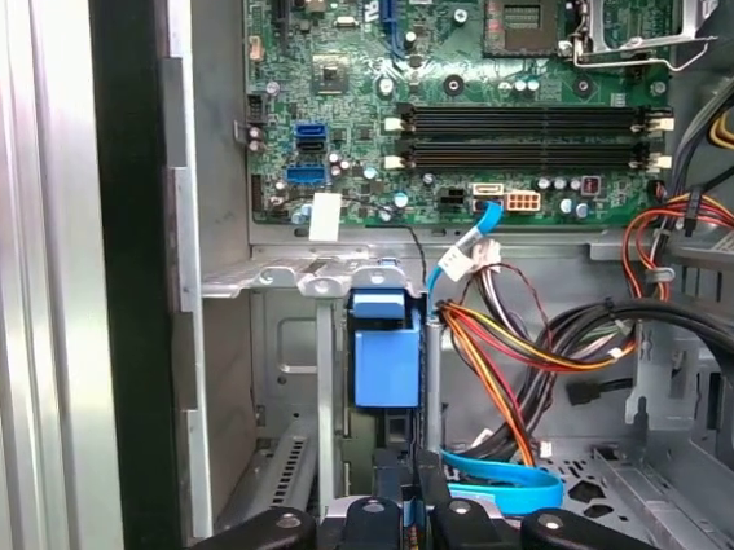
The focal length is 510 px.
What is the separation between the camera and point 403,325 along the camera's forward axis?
17.2cm

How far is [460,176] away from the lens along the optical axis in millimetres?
298

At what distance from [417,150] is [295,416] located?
183mm

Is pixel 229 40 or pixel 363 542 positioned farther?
pixel 229 40

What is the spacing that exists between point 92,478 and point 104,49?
30.8 cm

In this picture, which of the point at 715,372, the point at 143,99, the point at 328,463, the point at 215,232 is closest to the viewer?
the point at 143,99

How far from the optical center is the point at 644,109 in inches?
10.94

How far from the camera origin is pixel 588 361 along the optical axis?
0.254 metres

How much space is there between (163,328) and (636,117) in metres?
0.271

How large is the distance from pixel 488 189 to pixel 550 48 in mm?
87

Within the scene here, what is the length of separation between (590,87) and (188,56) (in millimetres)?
233

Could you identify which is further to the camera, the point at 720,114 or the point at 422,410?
the point at 720,114

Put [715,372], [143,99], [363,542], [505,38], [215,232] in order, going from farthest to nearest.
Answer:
[715,372]
[505,38]
[215,232]
[143,99]
[363,542]

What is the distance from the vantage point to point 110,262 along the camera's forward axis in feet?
0.499

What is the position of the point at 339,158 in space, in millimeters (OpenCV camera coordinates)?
(-16, -67, 297)

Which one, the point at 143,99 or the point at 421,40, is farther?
the point at 421,40

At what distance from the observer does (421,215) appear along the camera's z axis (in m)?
0.302

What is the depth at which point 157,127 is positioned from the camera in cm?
14.8

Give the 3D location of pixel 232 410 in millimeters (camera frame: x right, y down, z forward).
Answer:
(-71, 72, 273)

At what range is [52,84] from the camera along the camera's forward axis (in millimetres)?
317

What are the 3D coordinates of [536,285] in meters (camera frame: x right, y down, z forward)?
(0.105, 0.006, 0.316)

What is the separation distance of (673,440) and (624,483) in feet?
0.136

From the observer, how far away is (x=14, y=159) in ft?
1.059
